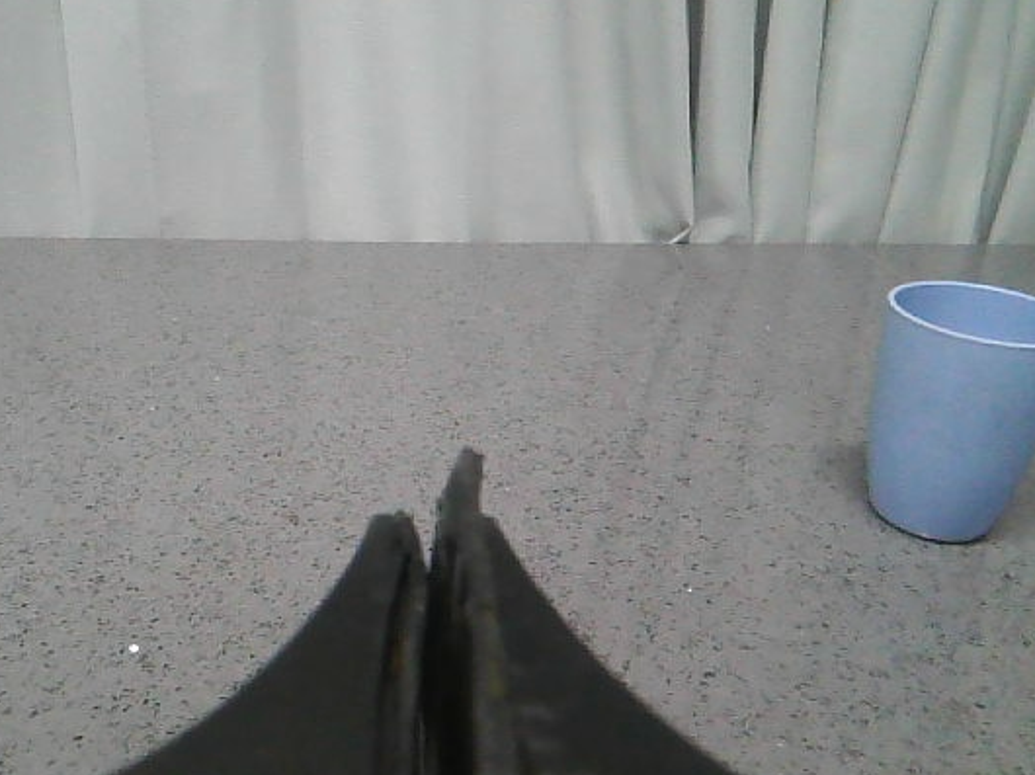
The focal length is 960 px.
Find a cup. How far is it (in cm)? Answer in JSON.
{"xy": [973, 352], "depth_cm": 39.5}
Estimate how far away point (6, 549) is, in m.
0.420
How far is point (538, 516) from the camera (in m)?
0.457
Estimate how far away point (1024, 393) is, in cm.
39.9
